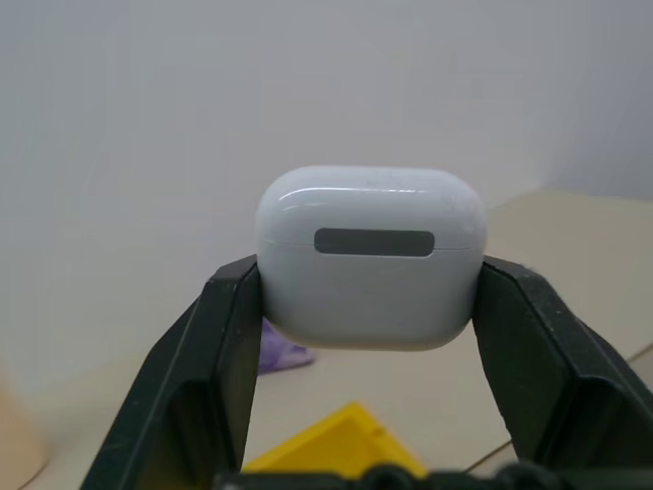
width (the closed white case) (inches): 1.9
